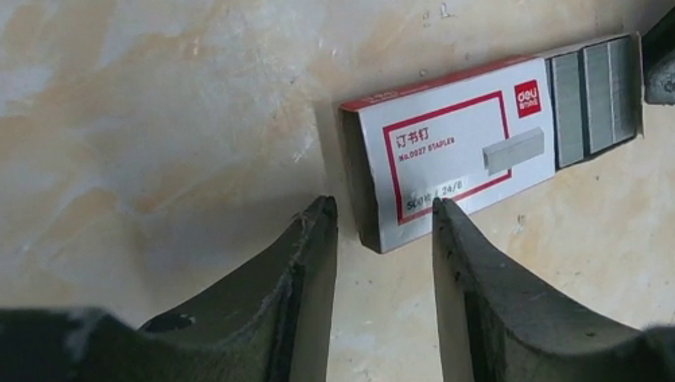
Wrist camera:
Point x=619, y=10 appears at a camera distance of 20 centimeters.
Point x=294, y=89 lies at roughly 14 centimeters from the camera.
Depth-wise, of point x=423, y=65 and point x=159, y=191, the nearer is point x=159, y=191.
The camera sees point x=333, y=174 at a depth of 15 centimeters.
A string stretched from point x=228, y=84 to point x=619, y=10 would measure 15 centimeters.
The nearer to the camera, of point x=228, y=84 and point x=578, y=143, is point x=228, y=84.
